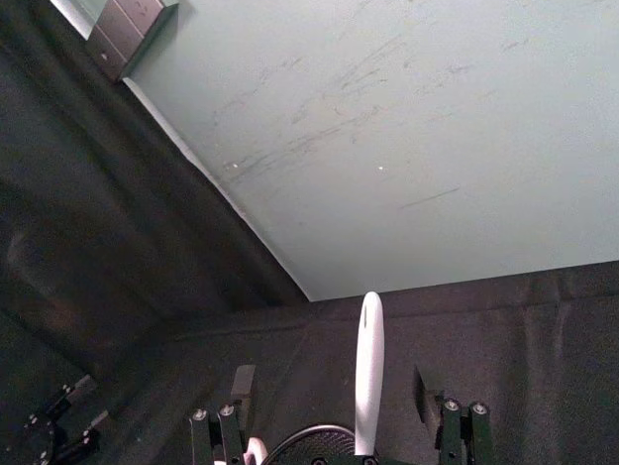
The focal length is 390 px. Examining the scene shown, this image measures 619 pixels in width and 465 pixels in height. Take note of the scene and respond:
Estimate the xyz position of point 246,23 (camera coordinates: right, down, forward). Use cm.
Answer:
(-11.0, -36.5, 67.5)

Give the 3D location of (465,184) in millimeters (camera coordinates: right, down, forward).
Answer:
(275, -84, 684)

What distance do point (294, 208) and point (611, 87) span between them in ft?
1.993

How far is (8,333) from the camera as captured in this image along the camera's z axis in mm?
782

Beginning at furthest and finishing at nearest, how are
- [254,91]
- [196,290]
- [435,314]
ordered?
[196,290] > [254,91] > [435,314]

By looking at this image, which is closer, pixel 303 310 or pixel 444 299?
pixel 444 299

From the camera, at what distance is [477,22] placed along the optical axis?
1.722ft

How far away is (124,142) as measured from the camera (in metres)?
0.891

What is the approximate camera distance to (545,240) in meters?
0.683

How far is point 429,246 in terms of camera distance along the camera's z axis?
2.647ft

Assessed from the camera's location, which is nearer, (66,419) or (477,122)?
(477,122)

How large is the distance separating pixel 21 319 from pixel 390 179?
80.4 centimetres

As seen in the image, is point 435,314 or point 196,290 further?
point 196,290

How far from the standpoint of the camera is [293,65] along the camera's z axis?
2.252ft

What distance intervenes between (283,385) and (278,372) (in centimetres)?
2.5

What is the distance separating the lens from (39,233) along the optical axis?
0.826 metres

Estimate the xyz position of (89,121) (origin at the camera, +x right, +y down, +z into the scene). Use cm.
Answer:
(-49.3, -24.9, 86.5)

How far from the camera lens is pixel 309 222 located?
92.1cm

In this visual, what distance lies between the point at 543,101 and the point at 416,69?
0.186m

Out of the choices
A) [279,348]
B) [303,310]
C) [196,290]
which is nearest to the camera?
[279,348]

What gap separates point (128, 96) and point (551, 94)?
0.836m

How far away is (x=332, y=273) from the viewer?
1.006m

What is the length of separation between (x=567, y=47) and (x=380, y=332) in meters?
0.537
